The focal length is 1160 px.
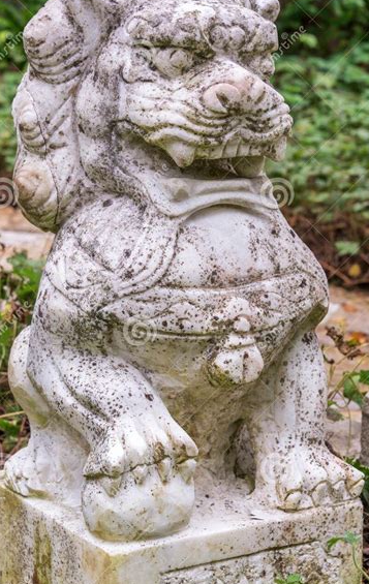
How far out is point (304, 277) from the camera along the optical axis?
2867 millimetres

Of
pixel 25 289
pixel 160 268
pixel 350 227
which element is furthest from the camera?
pixel 350 227

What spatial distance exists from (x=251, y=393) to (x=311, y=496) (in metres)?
0.30

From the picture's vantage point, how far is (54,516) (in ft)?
9.38

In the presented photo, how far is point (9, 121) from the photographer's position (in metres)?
9.32

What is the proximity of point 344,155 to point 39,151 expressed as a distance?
5131 millimetres

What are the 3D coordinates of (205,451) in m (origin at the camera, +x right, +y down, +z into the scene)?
(0.05, 0.41, 2.98)

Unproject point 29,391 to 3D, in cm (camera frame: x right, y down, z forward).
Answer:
(-39, 25, 295)

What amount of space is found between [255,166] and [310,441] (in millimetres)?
707

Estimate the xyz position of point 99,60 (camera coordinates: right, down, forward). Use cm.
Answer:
(-21, -56, 281)

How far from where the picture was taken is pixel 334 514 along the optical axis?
2911mm

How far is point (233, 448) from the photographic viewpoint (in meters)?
3.07

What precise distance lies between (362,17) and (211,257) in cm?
764

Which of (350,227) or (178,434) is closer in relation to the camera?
(178,434)

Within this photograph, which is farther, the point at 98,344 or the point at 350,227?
the point at 350,227

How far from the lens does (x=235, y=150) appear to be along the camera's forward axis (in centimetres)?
273

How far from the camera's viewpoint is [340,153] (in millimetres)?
7824

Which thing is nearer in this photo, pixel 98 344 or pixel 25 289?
pixel 98 344

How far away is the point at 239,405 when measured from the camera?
2921 mm

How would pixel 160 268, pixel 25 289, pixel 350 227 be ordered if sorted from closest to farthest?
pixel 160 268
pixel 25 289
pixel 350 227

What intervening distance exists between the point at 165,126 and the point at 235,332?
0.51m

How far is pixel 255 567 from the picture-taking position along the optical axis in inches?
112

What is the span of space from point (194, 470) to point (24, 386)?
0.50m
